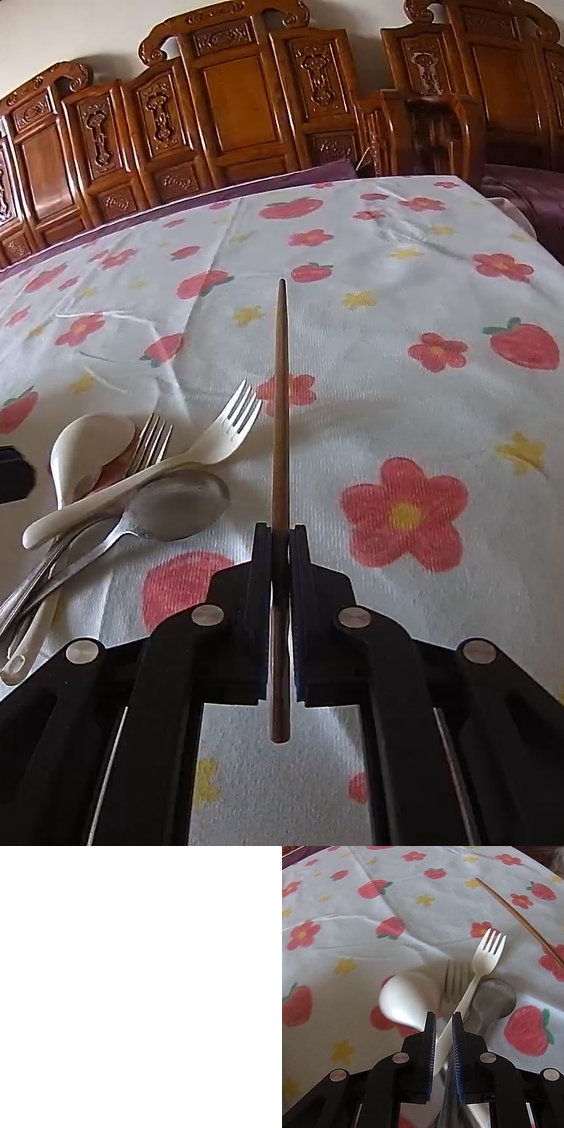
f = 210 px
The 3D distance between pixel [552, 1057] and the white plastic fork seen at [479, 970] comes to 111 mm.
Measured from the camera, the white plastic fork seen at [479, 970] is 195 mm away.
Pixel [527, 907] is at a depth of 243 mm.
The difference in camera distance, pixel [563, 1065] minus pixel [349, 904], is -115 mm.
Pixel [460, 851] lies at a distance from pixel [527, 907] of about 188 mm.
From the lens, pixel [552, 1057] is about 151 mm away.
